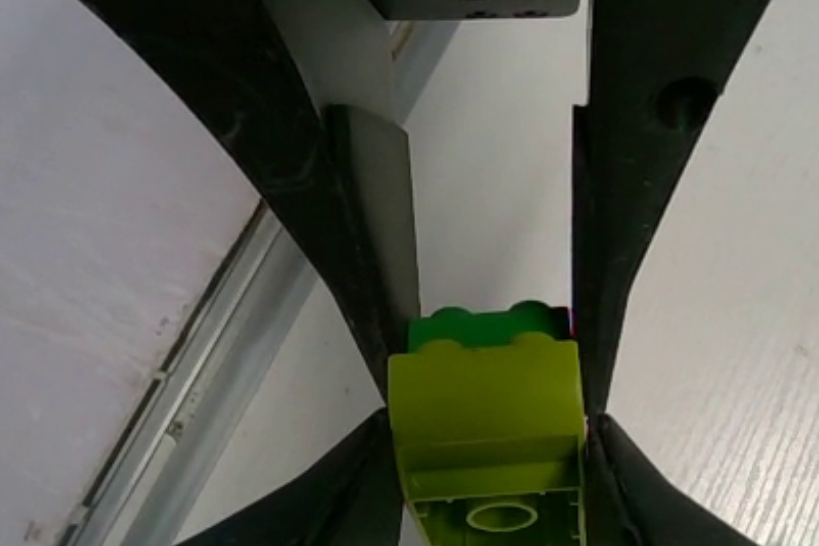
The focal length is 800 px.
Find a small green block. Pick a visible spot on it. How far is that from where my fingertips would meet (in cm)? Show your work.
Where the fingertips would meet: pixel (495, 432), depth ≈ 14.9 cm
Small green block: pixel (485, 418), depth ≈ 13.2 cm
Forward = object depth - fingertip depth = 13.2 - 14.9 = -1.7 cm
Right of the fingertips ≈ -0.1 cm
Down from the fingertips ≈ -0.4 cm
Distance = √(forward² + right² + down²) = √((-1.7)² + (-0.1)² + (-0.4)²) = 1.7 cm
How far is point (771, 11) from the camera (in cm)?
37.3
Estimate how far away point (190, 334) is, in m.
0.349
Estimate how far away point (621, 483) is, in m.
0.109
